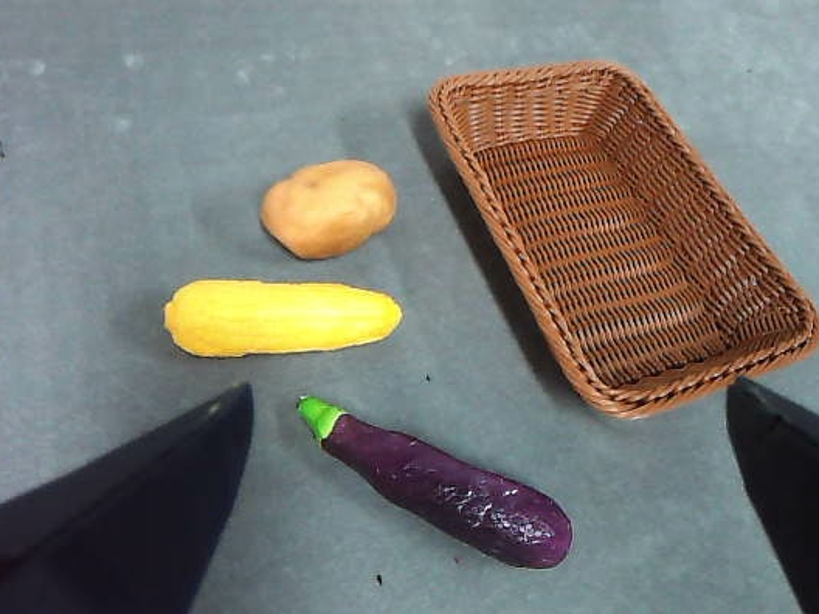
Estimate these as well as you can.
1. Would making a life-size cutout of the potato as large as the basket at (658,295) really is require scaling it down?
no
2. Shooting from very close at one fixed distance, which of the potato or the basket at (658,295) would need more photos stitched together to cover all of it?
the basket
